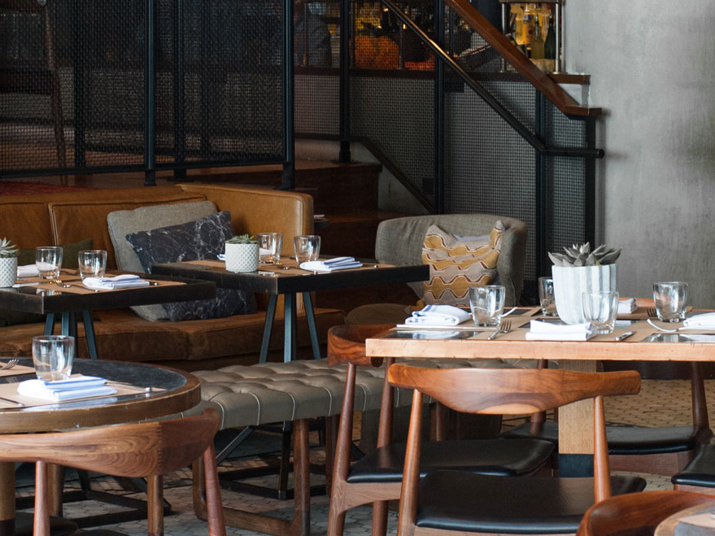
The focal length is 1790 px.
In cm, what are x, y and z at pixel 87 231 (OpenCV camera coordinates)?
(-110, -15, 734)

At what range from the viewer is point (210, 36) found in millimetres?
8123

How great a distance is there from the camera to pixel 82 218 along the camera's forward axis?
289 inches

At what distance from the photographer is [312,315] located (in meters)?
6.53

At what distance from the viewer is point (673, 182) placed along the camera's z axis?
27.7 ft

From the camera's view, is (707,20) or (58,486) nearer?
(58,486)

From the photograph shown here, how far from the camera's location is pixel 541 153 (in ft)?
29.0

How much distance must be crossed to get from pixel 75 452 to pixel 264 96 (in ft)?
17.5

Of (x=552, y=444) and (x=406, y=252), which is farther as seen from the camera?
(x=406, y=252)

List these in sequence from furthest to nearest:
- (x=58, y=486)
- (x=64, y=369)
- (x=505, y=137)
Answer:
1. (x=505, y=137)
2. (x=58, y=486)
3. (x=64, y=369)

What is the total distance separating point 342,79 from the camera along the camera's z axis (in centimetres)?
966

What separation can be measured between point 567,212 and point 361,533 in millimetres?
3712

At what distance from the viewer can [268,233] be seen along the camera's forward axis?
7077 mm

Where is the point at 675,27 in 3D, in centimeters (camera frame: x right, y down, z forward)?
(149, -112, 835)

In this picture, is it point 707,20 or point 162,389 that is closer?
point 162,389

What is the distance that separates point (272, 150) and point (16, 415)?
16.4 feet

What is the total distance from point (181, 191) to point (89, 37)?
30.1 inches

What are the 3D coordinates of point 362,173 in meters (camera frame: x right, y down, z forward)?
(0.03, -0.50, 9.49)

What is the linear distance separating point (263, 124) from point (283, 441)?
8.96ft

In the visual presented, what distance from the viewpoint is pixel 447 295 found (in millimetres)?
7257

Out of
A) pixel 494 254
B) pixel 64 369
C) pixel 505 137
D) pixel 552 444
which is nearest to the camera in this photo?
pixel 64 369

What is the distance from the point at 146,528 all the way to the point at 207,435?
2327 mm

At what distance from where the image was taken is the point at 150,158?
7910 mm
